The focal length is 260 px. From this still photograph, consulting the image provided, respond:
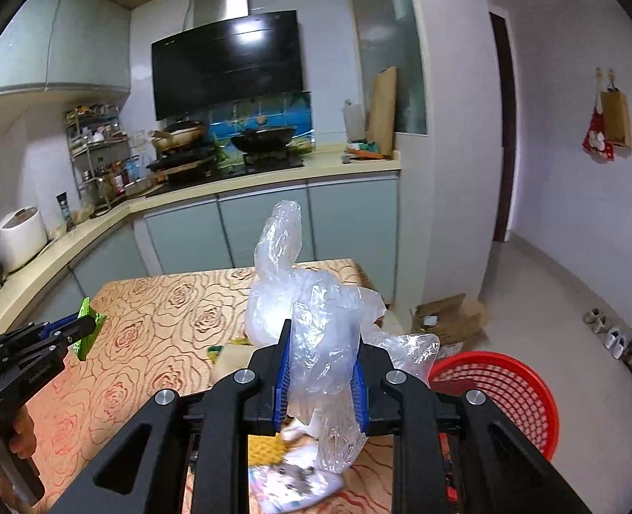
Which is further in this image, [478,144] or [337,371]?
[478,144]

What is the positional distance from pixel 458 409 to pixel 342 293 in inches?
2.73

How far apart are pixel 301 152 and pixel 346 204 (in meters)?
0.550

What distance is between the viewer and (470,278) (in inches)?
38.60

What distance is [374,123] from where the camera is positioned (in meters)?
1.083

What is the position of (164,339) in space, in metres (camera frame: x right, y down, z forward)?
(-0.249, 0.133, 0.364)

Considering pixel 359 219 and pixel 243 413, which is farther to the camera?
pixel 359 219

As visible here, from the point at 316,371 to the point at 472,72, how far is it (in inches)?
38.23

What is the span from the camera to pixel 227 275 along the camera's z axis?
0.525 metres

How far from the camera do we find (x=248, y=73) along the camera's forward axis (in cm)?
111.4

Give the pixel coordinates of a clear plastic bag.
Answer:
(318, 325)

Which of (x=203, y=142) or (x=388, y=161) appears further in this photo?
(x=203, y=142)

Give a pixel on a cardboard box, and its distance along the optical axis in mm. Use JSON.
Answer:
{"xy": [446, 321], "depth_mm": 958}

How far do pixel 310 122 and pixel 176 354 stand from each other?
1.407m

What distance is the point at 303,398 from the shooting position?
99 millimetres

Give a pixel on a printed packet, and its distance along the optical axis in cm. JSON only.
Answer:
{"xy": [292, 483], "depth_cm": 15.8}

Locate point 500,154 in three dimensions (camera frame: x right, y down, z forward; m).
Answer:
(0.672, -0.382, 0.733)

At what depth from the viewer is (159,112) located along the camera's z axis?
1.124m

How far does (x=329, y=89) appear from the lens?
1294 millimetres

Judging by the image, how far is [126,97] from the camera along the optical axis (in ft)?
3.550
